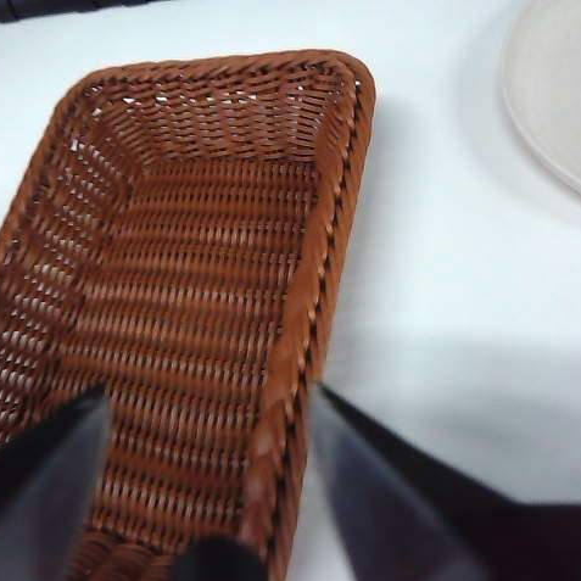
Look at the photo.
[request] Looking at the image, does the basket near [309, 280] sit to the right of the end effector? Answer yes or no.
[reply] Yes
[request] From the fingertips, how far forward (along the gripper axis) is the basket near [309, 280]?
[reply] Close to 9.8 centimetres.
